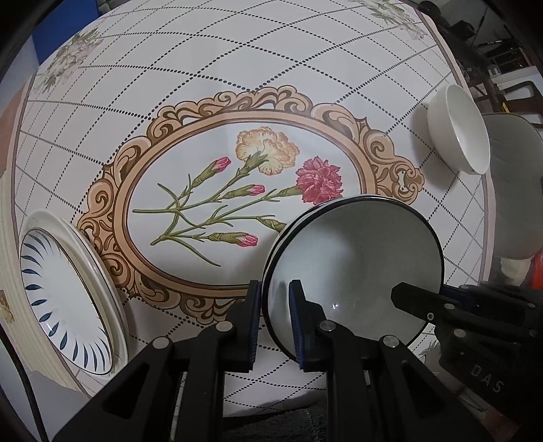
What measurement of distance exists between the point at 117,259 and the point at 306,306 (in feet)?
0.547

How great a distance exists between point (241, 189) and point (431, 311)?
15.6 centimetres

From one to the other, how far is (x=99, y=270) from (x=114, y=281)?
39mm

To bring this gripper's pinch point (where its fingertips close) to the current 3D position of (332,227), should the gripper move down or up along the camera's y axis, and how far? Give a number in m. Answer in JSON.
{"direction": "up", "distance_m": 0.037}

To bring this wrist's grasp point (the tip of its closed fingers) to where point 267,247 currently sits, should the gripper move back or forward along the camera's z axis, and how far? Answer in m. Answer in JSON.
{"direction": "forward", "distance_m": 0.033}

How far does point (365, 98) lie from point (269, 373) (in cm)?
29.4

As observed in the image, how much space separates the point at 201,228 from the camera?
0.156 meters

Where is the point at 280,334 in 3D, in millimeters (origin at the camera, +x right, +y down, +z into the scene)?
(6, 70, 129)

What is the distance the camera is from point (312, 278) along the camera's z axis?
5.39 inches

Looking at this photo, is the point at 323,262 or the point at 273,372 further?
the point at 273,372

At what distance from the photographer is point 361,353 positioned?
0.064m

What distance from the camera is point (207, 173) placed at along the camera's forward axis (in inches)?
5.93

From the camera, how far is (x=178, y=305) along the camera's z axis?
0.530 ft

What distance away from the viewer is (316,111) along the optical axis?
0.503ft

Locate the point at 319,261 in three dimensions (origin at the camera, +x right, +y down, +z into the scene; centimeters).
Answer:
(3.2, 1.9, 13.6)

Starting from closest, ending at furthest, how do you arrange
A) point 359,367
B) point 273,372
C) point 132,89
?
point 359,367 < point 132,89 < point 273,372

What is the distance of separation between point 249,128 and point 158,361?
0.161 meters

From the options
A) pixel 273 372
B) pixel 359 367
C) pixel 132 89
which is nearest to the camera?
pixel 359 367

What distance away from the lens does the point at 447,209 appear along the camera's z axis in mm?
185

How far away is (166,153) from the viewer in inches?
5.67

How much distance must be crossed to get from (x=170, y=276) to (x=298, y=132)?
0.160 metres

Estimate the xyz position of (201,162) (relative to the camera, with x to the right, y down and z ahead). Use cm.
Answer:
(-5.5, -5.4, 14.9)

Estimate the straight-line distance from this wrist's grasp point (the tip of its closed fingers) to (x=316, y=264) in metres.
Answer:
0.033

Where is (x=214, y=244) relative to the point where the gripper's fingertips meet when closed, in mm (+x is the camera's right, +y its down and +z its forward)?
(-44, -25, 28)

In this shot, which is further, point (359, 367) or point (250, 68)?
point (250, 68)

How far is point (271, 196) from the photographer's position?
15.9cm

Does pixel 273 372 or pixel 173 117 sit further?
pixel 273 372
